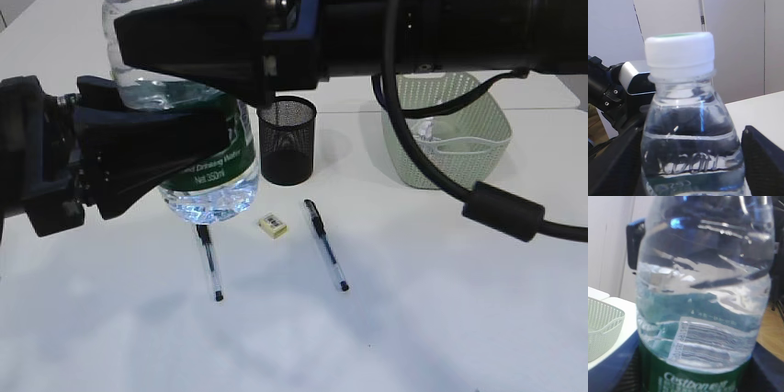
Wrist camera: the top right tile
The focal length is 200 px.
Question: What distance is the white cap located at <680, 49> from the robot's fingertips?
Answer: approximately 5.2 cm

